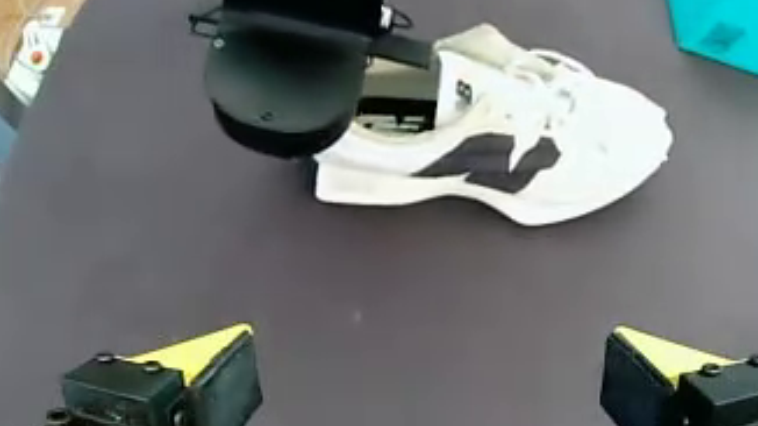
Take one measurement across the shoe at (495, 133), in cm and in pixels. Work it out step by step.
True size ~ 12.0 cm
Endpoints: (487, 204), (506, 37)
Size in the image = sqrt((506 - 487)**2 + (204 - 37)**2) = 168 px
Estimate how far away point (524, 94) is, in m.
0.319
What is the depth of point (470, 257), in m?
0.359
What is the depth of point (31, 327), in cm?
27.4
